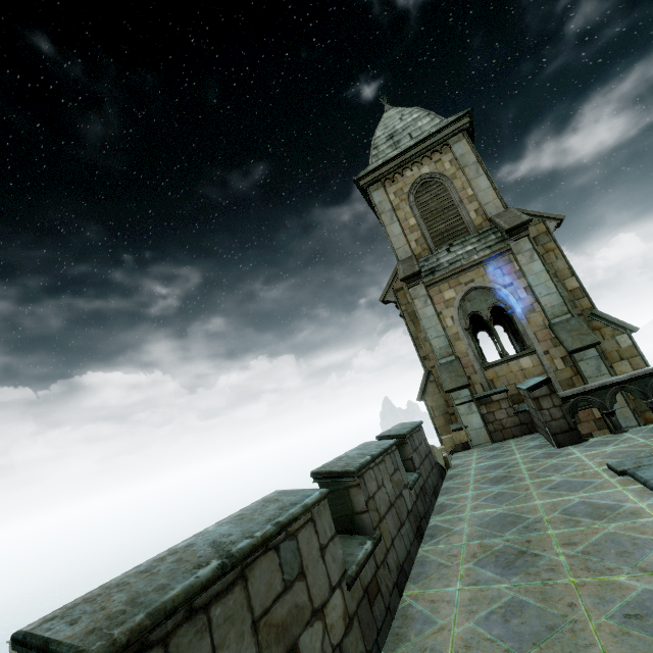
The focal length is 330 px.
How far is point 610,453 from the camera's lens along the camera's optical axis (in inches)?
268

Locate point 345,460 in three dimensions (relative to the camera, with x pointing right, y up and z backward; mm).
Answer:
(286, -2031, -4941)

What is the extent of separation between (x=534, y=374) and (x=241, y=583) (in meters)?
12.5

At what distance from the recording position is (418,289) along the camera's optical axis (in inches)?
546

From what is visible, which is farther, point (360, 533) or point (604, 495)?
point (604, 495)

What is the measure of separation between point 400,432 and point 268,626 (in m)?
5.55

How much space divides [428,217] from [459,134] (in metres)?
3.99

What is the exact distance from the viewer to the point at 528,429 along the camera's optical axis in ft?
36.7

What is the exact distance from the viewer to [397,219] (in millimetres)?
15594

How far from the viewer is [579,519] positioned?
15.1ft

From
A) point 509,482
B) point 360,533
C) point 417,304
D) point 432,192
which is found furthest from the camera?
point 432,192

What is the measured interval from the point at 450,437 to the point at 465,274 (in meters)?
6.40

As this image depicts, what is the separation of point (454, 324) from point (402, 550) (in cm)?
991

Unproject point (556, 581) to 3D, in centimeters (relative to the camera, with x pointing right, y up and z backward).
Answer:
(247, -273, -350)

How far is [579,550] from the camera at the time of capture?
390 cm

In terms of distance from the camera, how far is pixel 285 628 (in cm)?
237

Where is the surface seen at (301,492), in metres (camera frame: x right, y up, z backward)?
(-0.27, -1.79, -3.52)

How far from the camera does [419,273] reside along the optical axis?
13.4 m

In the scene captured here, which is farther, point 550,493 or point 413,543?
point 550,493

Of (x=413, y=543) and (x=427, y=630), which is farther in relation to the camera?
(x=413, y=543)

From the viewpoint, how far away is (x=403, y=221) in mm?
15484

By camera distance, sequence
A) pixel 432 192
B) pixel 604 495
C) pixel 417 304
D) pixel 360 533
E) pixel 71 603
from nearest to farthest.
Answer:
1. pixel 71 603
2. pixel 360 533
3. pixel 604 495
4. pixel 417 304
5. pixel 432 192

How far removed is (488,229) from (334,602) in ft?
46.9
